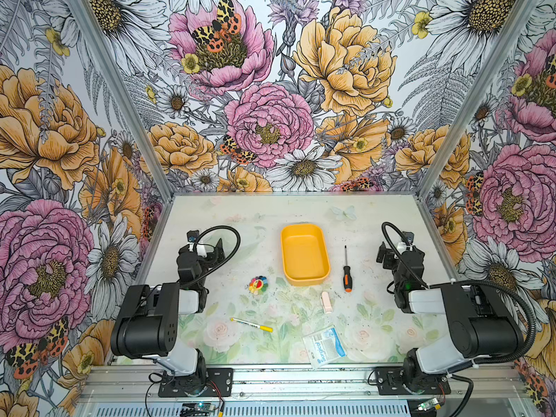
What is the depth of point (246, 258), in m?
1.03
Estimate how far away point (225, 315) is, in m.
0.88
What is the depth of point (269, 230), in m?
1.11
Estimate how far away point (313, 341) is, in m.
0.82
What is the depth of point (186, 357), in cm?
61.1
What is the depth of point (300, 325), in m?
0.86
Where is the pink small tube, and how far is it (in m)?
(326, 302), 0.881 m
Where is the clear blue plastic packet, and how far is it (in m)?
(323, 346), 0.812 m
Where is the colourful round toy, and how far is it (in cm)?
(258, 285), 93.0 cm
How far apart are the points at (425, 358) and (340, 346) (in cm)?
25.0
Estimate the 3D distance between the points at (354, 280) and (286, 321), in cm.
28.5
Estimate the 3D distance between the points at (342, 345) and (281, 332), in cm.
19.4
